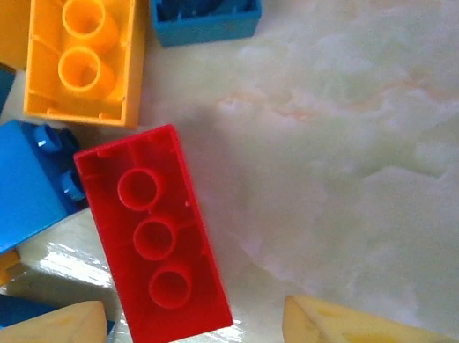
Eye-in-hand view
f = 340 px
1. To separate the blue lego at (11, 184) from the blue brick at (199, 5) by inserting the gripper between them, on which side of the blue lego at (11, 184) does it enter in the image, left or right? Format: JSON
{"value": "right"}
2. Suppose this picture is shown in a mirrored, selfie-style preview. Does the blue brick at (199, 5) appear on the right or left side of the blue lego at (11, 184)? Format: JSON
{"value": "left"}
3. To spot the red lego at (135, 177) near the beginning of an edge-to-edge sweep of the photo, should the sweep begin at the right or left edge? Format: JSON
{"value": "left"}
